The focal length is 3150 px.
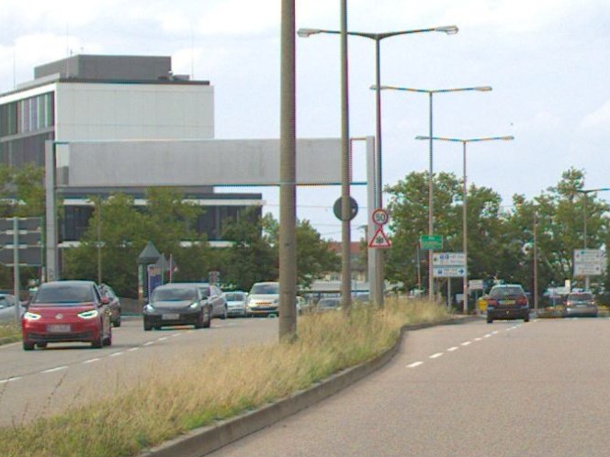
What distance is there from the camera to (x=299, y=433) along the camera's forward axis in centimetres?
2757

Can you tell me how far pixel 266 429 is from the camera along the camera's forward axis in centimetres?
2670

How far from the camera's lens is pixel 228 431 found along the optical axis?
24540 millimetres

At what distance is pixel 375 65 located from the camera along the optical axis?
248ft

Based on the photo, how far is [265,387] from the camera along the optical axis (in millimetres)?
27596

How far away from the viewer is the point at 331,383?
3360cm
